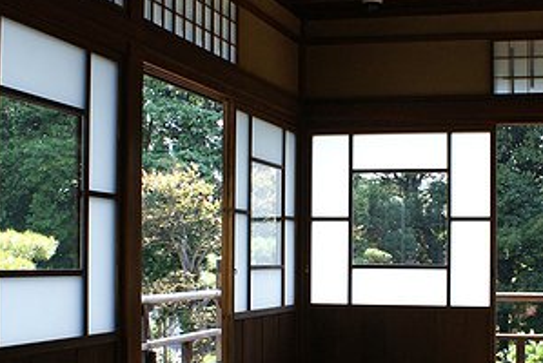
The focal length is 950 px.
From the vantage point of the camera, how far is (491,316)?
750cm

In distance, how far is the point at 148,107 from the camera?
1329 cm

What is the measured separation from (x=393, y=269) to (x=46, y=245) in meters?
3.83

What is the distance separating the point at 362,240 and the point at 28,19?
4114 mm

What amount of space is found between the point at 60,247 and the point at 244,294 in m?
2.39

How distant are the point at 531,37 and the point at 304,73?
1897 mm

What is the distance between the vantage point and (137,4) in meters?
5.35

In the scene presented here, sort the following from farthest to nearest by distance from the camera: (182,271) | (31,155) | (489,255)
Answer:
(182,271), (489,255), (31,155)

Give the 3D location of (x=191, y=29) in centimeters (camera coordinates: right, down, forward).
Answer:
(-50, -95, 622)

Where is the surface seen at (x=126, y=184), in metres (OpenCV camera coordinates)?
(-0.76, 0.02, 5.17)

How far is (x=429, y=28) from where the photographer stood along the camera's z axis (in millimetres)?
7865

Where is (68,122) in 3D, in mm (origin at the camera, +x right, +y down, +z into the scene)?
(-971, -277, 4747)

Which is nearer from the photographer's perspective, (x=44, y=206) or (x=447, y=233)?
(x=44, y=206)

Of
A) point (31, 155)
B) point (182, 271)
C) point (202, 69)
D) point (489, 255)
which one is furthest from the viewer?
point (182, 271)

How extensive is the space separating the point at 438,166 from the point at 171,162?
5.93 meters

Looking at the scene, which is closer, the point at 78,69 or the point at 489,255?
the point at 78,69

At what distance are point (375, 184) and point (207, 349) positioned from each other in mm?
5796

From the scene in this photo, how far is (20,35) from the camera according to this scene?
14.4 feet

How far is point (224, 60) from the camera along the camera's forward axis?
6.54 m

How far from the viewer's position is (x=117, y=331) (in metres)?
5.09

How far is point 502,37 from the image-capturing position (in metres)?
7.67

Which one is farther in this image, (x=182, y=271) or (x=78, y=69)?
(x=182, y=271)

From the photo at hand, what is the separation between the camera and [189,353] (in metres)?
8.30
